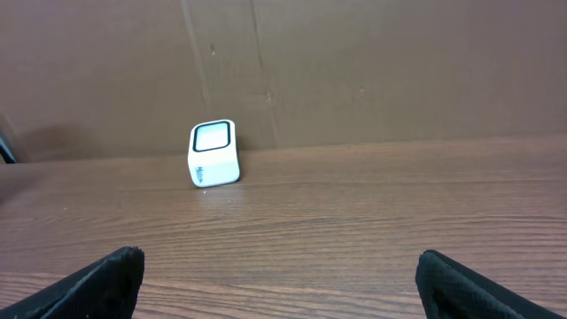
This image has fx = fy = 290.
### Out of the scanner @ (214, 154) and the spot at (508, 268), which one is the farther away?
The scanner @ (214, 154)

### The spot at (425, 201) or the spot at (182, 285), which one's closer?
The spot at (182, 285)

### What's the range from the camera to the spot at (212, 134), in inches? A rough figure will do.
23 inches

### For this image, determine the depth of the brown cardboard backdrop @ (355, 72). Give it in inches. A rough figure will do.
23 inches

